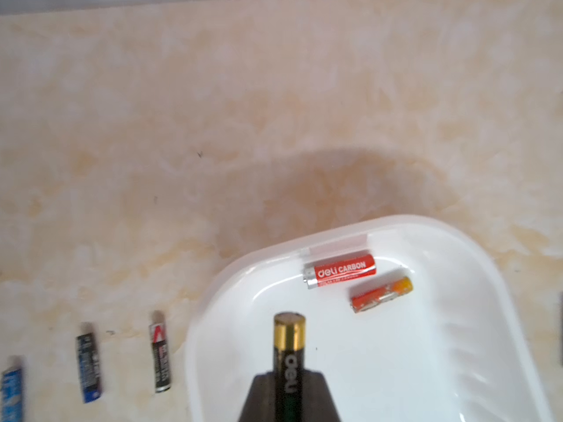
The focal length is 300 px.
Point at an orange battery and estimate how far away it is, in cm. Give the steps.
Pixel: (362, 302)
Endpoints: (351, 306), (411, 283)
Size in the image = √((411 − 351)² + (306 − 283)²) = 64 px
True size ≈ 4.4 cm
Depth = focal length × true size / size in the image = 300 × 4.4 / 64 = 20.6 cm
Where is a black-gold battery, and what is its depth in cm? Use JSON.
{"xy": [288, 322], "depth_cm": 9.6}
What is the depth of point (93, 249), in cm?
23.0
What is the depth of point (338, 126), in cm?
23.9
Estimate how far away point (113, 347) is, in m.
0.218
